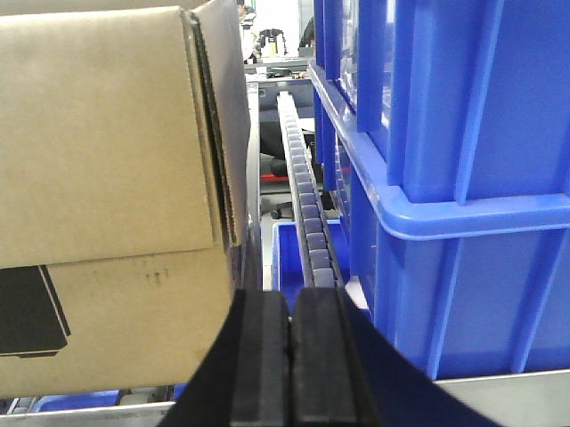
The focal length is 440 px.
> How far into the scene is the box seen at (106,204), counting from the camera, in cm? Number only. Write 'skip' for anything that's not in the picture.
26.5
